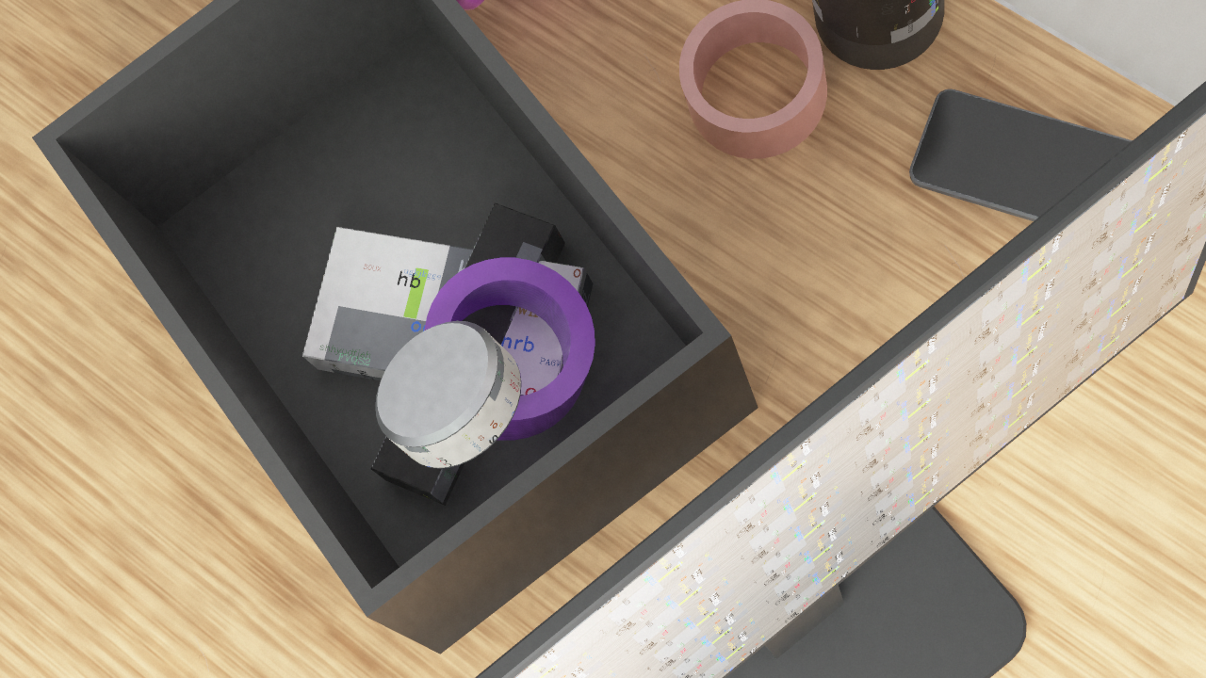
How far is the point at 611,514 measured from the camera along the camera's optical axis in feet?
4.135

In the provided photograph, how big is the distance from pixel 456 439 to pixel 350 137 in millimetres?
332

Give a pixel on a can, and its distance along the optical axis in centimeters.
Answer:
(448, 395), 113.7 centimeters

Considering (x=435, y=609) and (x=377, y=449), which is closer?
(x=435, y=609)

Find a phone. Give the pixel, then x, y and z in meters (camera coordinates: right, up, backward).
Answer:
(1005,154), at (0.264, 0.121, -1.289)

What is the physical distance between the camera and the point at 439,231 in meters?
1.346

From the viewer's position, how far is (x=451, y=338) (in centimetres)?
116.0

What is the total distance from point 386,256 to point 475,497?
0.561 feet

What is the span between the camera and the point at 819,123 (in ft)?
4.348

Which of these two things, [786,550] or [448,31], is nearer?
[786,550]

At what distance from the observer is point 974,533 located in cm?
123.3

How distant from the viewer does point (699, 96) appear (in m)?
1.293

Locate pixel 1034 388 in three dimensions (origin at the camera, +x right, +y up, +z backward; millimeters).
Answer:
(222, -25, -1011)

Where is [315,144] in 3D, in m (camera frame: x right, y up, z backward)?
(-0.202, 0.137, -1.380)

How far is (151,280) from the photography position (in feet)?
3.894

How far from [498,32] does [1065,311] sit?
23.35 inches

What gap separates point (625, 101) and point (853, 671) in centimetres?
41.9

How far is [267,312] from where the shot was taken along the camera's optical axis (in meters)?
1.351

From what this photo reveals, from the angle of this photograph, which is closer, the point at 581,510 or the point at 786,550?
the point at 786,550
